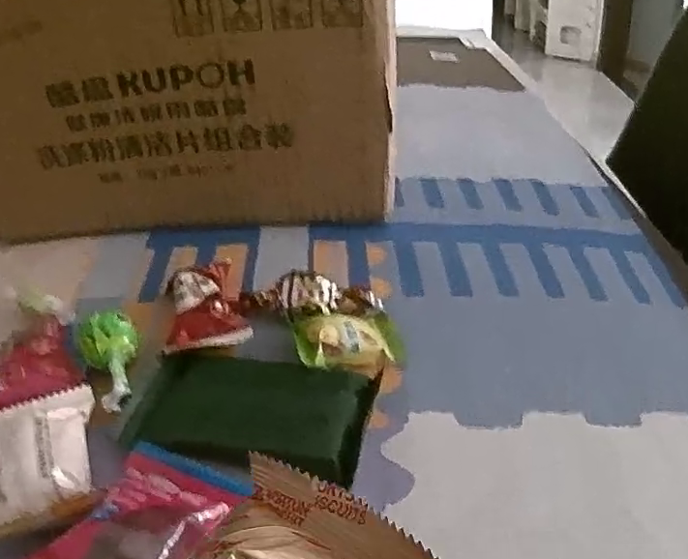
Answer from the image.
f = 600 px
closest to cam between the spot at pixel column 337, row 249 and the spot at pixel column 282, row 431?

spot at pixel column 282, row 431

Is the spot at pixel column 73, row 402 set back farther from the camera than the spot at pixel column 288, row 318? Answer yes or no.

No

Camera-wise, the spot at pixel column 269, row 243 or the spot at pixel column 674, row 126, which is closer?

spot at pixel column 269, row 243

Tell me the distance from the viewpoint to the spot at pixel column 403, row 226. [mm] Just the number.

317

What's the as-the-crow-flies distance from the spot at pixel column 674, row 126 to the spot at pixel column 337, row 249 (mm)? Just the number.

622

